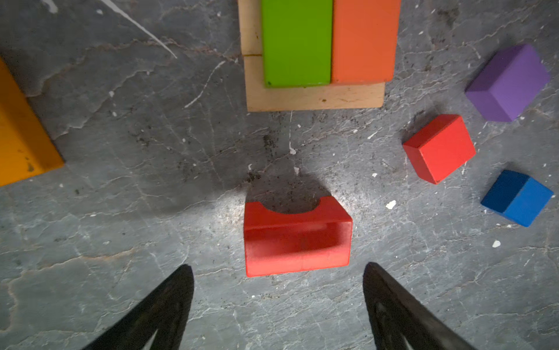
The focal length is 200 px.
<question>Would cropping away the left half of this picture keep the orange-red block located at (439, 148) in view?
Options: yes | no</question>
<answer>yes</answer>
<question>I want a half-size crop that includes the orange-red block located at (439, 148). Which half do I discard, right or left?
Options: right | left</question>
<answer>left</answer>
